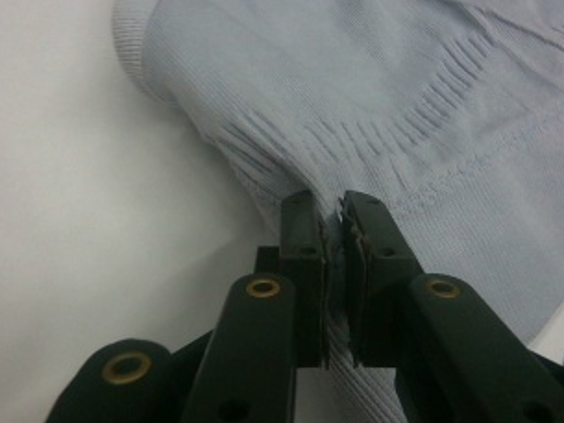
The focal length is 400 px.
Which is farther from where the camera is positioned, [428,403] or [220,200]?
[220,200]

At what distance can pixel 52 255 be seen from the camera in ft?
0.427

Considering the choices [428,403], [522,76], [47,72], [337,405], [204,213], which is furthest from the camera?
[522,76]

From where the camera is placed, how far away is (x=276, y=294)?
7.2 cm

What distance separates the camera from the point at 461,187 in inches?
6.33

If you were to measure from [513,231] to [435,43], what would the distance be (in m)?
0.101

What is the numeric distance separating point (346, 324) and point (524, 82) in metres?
0.174

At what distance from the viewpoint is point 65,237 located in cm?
13.4

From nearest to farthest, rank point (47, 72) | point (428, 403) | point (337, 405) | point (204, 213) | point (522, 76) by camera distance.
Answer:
1. point (428, 403)
2. point (337, 405)
3. point (204, 213)
4. point (47, 72)
5. point (522, 76)

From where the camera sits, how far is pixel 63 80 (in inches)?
6.56

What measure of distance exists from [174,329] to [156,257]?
0.025m

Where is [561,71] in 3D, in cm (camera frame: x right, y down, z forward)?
(14.7, -7.4, 20.6)

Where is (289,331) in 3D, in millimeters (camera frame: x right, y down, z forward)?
(1, 19, 63)

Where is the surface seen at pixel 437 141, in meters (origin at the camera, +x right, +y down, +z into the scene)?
(0.066, -0.030, 0.169)

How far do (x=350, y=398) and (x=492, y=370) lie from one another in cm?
4.9

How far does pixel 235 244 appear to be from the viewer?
141 millimetres

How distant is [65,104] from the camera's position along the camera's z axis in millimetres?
161

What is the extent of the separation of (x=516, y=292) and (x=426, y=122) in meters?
0.078

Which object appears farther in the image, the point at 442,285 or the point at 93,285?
the point at 93,285

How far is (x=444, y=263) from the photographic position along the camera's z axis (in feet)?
0.473

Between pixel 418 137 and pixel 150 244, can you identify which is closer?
pixel 150 244

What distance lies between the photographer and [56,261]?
0.425ft

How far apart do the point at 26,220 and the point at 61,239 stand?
0.014 m
